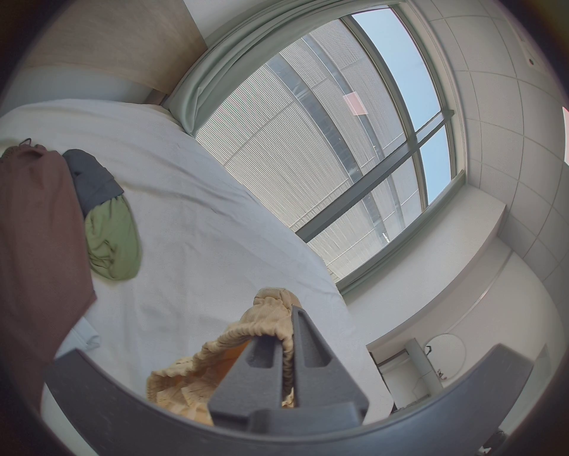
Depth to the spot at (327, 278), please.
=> around 1.23 m
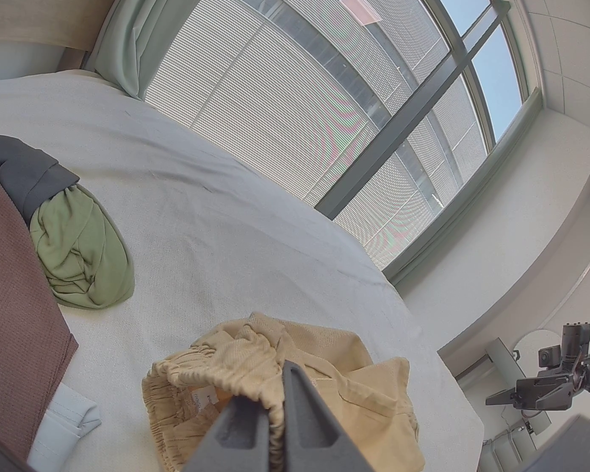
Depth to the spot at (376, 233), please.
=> around 1.81 m
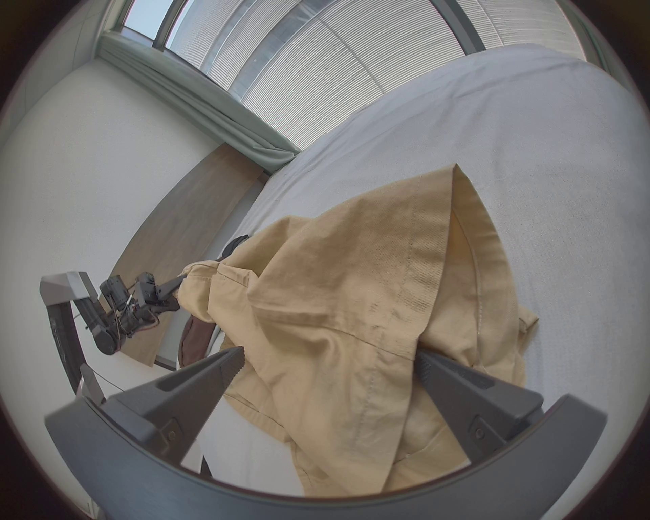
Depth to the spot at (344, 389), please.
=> around 0.09 m
